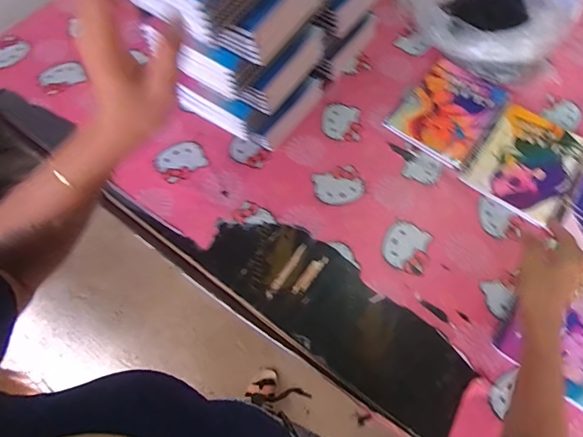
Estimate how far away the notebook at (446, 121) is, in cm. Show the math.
Edge pixels: (469, 73), (421, 149)
True span ≈ 16.7 cm
Span in the image = sqrt((469 - 421)^2 + (149 - 73)^2) = 90 px
Focal length ≈ 410 px
Depth = focal length * true span / span in the image = 410 * 16.7 / 90 = 76.1 cm
